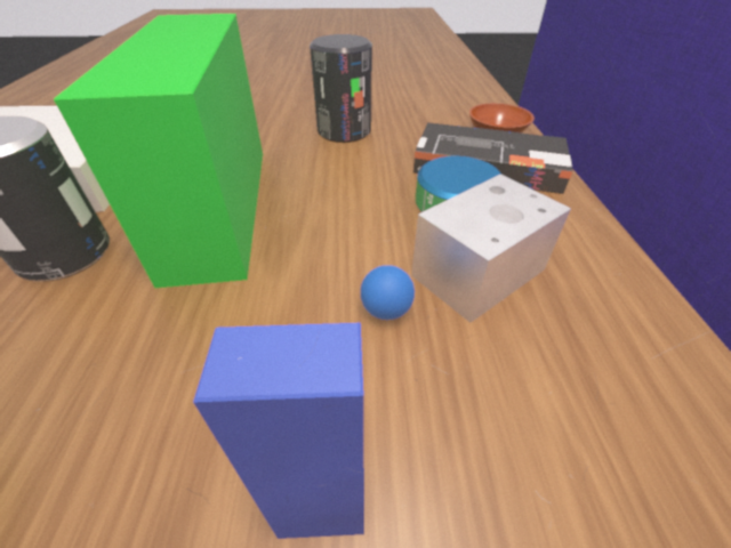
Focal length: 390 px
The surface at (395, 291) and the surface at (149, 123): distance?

18.1 cm

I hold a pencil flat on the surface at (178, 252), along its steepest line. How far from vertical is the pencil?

0 degrees

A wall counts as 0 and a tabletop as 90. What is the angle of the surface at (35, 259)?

0 degrees

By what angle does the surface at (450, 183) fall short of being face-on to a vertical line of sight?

0 degrees

